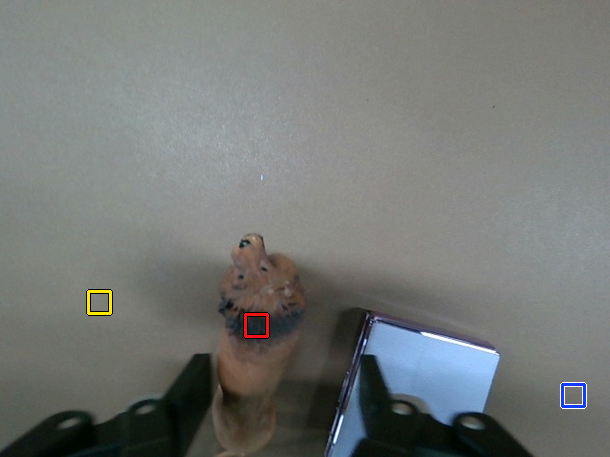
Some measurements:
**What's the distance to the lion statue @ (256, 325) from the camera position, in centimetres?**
12.6 cm.

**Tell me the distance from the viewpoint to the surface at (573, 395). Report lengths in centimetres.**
20.6 cm.

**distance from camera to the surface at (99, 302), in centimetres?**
18.8 cm.

